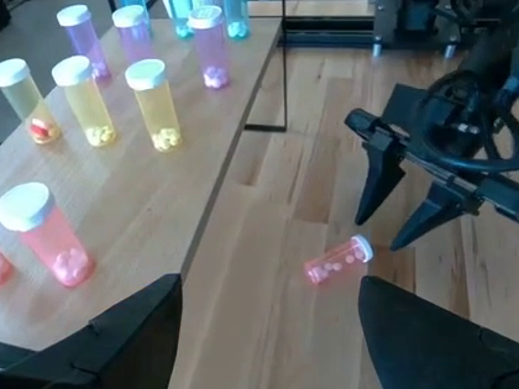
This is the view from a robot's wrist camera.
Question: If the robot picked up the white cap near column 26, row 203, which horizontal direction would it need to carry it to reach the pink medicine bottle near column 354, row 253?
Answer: right

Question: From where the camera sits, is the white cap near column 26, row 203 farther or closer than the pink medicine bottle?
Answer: closer

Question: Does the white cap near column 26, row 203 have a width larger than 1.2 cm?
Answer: yes

